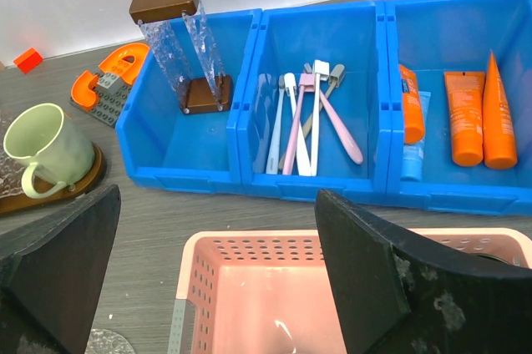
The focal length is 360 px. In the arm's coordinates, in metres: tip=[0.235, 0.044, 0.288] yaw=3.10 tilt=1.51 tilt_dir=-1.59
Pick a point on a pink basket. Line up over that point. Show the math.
Pink basket: pixel (255, 305)
Where the gripper would land: (289, 324)
Gap right in the image ≈ -0.035 m
Gap up in the image ≈ 0.020 m
Image right, in the arm's axes = (cos(yaw), sin(yaw)) = (cos(3.10), sin(3.10)) = (-0.999, 0.042)
Image up, in the arm's axes = (-sin(yaw), cos(yaw)) = (-0.042, -0.999)
Move = gap right × image right + gap up × image up = -0.035 × (-0.999, 0.042) + 0.020 × (-0.042, -0.999) = (0.034, -0.021) m
Target = tip + move = (0.235, 0.044) + (0.034, -0.021) = (0.269, 0.023) m
Length of the move = √(0.034² + (-0.021)²) = 0.040 m
Lined up to begin with (within 0.02 m)? 0.040 ≥ 0.02, so no
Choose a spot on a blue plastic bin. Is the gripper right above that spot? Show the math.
Blue plastic bin: pixel (447, 28)
Where the gripper would land: (289, 324)
Gap right in the image ≈ 0.234 m
Gap up in the image ≈ 0.312 m
Image right, in the arm's axes = (cos(yaw), sin(yaw)) = (cos(3.10), sin(3.10)) = (-0.999, 0.042)
Image up, in the arm's axes = (-sin(yaw), cos(yaw)) = (-0.042, -0.999)
Move = gap right × image right + gap up × image up = 0.234 × (-0.999, 0.042) + 0.312 × (-0.042, -0.999) = (-0.247, -0.302) m
Target = tip + move = (0.235, 0.044) + (-0.247, -0.302) = (-0.012, -0.258) m
Length of the move = √((-0.247)² + (-0.302)²) = 0.390 m
Lined up (within 0.02 m)? 0.390 ≥ 0.02, so no
